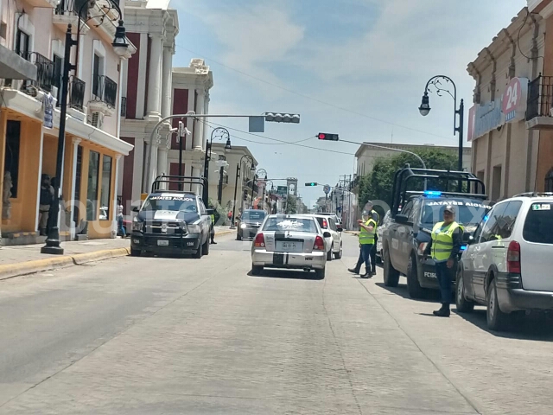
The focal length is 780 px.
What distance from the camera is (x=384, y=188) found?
251 feet

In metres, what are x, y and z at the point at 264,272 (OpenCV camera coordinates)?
(-0.29, 1.64, 19.48)

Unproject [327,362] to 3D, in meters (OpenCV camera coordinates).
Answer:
(0.52, 1.60, 8.03)

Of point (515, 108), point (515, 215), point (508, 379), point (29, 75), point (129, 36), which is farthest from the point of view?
point (129, 36)

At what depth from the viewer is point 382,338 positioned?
9828 millimetres

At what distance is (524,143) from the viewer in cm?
2714

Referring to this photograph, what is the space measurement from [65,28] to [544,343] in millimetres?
20772

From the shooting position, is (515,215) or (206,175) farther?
(206,175)

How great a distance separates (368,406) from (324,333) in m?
3.71

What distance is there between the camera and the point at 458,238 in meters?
12.5

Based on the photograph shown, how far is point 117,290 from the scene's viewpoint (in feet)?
45.6

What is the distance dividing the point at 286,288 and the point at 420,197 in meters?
3.31

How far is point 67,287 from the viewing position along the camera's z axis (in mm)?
14281

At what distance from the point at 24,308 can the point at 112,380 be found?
4.94 meters

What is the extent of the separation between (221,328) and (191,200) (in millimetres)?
14946

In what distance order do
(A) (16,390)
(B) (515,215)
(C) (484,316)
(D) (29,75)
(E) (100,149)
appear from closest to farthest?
(A) (16,390) → (B) (515,215) → (C) (484,316) → (D) (29,75) → (E) (100,149)

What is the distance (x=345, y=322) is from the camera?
36.3 ft

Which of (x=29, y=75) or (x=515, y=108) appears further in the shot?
(x=515, y=108)

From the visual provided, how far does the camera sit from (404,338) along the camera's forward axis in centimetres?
994

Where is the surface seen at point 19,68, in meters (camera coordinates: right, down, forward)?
(-5.77, -3.11, 17.44)

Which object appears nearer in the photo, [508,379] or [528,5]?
[508,379]

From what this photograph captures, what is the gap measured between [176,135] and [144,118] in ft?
62.1

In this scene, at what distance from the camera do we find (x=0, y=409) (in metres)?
5.77
